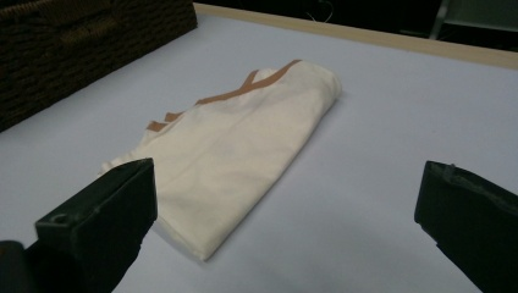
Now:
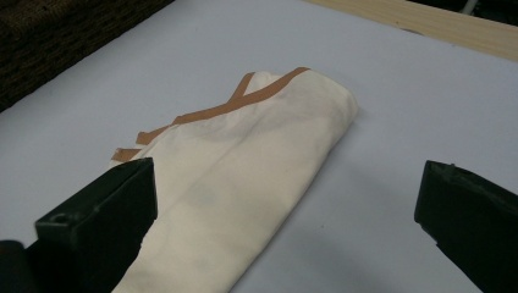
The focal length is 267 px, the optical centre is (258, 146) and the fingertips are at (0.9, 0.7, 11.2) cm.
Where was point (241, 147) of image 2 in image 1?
[253, 115]
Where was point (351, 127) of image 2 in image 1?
[336, 102]
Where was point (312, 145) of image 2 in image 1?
[308, 108]
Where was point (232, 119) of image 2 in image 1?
[244, 98]
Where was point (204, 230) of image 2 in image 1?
[227, 170]
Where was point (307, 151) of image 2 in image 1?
[305, 113]
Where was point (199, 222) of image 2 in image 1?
[223, 165]
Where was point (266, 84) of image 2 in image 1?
[269, 75]
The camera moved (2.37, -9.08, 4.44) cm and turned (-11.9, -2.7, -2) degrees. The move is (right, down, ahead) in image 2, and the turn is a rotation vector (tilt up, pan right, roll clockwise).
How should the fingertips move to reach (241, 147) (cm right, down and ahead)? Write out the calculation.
Match in image 1: (253, 115)
Lens distortion: small
Without the rotation = (253, 115) rotated by (11.9, 2.7, 2) degrees = (268, 57)
Parallax in y = 57 − 147 = -90 px
Pixels from centre = 57 − 146 = -89 px
Depth = (focal length × move down − pixels from centre × move ahead) ÷ parallax = (267 × (-9.08) − (-89) × 4.44) ÷ (-90) = (-2424.36 − (-395.16)) ÷ (-90) = -2029.2 ÷ (-90) = 22.5 cm
Right of the camera = (x − centre x) × depth ÷ focal length = (241 − 258) × 22.5 ÷ 267 = -1.4 cm
Down from the camera = (y − centre y) × depth ÷ focal length = (147 − 146) × 22.5 ÷ 267 = 0.1 cm
Offset = (right, down, depth) − fingertips = (-1.4, 0.1, 22.5) − (0.9, 0.7, 11.2) = (-2.3, -0.6, 11.3) cm
Would the fingertips close on that exact spot? no
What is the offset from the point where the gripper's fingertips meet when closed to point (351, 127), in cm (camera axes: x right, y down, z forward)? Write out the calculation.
Match in image 1: (336, 102)
Lens distortion: small
Without the rotation = (336, 102) rotated by (11.9, 2.7, 2) degrees = (358, 44)
Parallax in y = 44 − 127 = -83 px
Pixels from centre = 44 − 146 = -102 px
Depth = (focal length × move down − pixels from centre × move ahead) ÷ parallax = (267 × (-9.08) − (-102) × 4.44) ÷ (-83) = (-2424.36 − (-452.88)) ÷ (-83) = -1971.48 ÷ (-83) = 23.8 cm
Right of the camera = (x − centre x) × depth ÷ focal length = (351 − 258) × 23.8 ÷ 267 = 8.3 cm
Down from the camera = (y − centre y) × depth ÷ focal length = (127 − 146) × 23.8 ÷ 267 = -1.7 cm
Offset = (right, down, depth) − fingertips = (8.3, -1.7, 23.8) − (0.9, 0.7, 11.2) = (7.4, -2.4, 12.6) cm
Would the fingertips close on that exact spot? no
